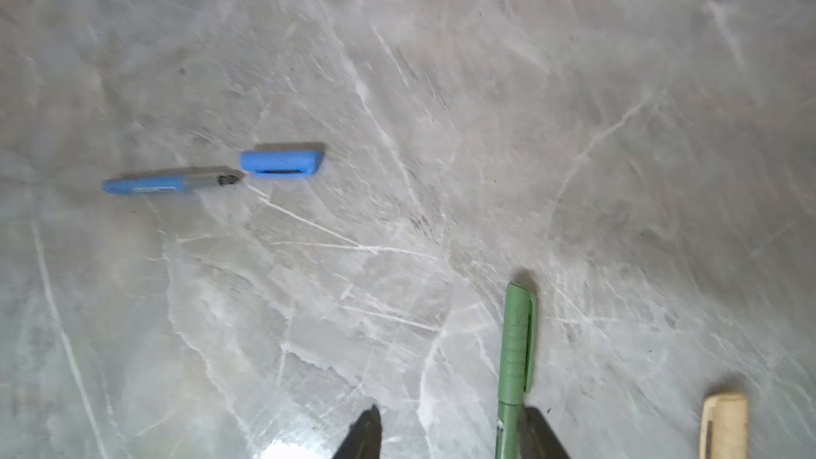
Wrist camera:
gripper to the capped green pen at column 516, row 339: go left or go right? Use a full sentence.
In this image, the capped green pen at column 516, row 339 sits on the gripper's right.
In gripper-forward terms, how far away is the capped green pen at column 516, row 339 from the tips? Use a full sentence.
The capped green pen at column 516, row 339 lies ahead of the gripper tips, along the gripper axis, by 8.3 centimeters.
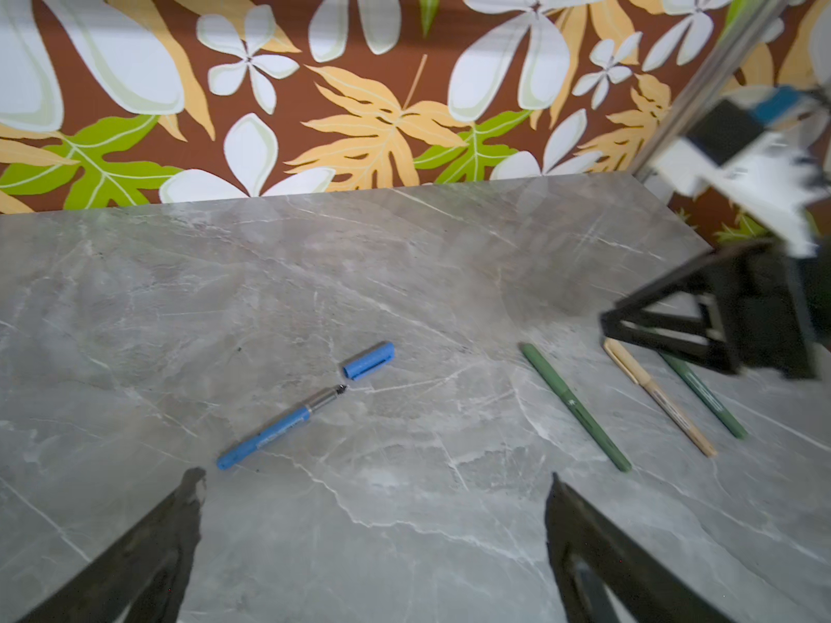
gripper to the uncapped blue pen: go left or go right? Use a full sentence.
In this image, the uncapped blue pen sits on the gripper's left.
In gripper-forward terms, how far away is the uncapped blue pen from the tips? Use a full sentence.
The uncapped blue pen lies ahead of the gripper tips, along the gripper axis, by 16.1 centimeters.
